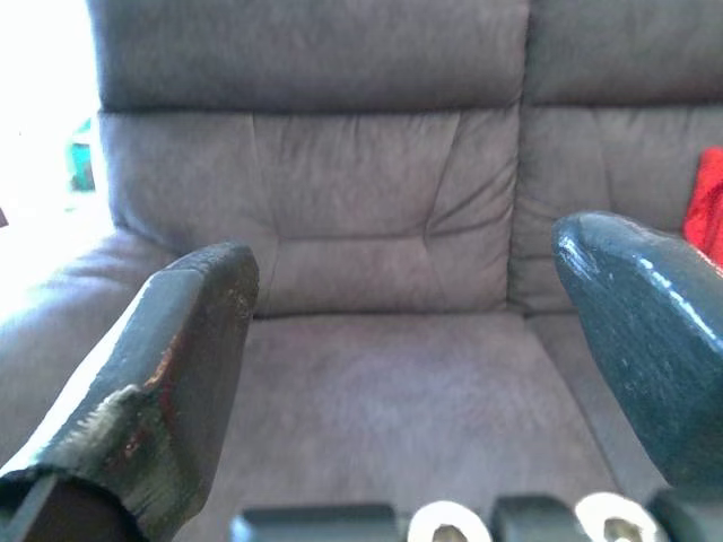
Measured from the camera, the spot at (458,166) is 689 millimeters away.
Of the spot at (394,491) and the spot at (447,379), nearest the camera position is the spot at (394,491).
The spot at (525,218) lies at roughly 706 millimeters from the camera.
